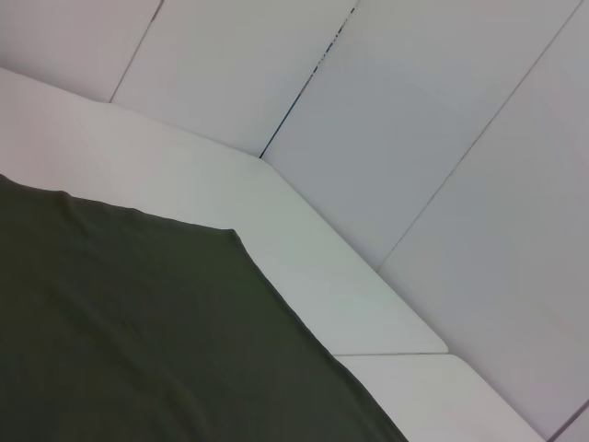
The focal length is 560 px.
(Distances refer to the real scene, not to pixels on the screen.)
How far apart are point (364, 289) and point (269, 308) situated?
0.302 m

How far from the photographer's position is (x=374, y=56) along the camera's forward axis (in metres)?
1.109

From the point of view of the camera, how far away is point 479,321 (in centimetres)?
90.8

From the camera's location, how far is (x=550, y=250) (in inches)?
33.69

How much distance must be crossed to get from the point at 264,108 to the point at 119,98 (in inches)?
12.54

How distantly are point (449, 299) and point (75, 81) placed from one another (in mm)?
704

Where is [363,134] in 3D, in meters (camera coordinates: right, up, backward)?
(0.149, 0.177, -1.101)

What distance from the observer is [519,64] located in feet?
3.059

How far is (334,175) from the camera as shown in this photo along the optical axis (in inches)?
44.62

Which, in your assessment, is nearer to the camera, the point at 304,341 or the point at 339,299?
the point at 304,341

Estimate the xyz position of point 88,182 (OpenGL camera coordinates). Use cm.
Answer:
(-23.7, 5.0, -67.0)

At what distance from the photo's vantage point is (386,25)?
1.099 m

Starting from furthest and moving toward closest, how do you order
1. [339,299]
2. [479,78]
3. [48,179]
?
[479,78]
[339,299]
[48,179]

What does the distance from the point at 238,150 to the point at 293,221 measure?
0.271m

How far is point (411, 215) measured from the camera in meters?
1.014

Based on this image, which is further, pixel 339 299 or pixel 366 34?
pixel 366 34

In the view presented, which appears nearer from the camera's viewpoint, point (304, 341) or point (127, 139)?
point (304, 341)

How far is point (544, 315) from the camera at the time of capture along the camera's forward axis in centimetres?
84.7

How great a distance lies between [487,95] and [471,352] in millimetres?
430

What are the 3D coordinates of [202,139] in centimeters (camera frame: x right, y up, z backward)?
(-16.9, 16.7, -109.8)

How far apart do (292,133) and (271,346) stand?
0.708 m

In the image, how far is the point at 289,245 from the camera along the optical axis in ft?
2.914

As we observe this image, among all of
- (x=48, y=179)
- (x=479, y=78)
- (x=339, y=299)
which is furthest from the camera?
(x=479, y=78)
